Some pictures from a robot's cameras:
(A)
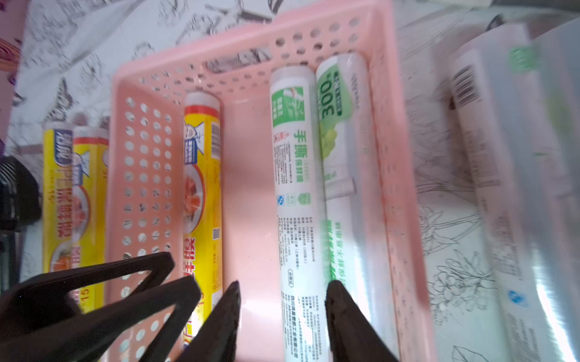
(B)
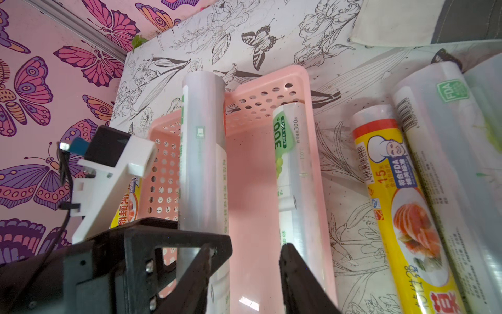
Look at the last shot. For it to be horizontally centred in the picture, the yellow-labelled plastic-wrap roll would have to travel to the left.
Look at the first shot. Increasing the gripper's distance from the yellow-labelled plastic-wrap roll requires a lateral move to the right.
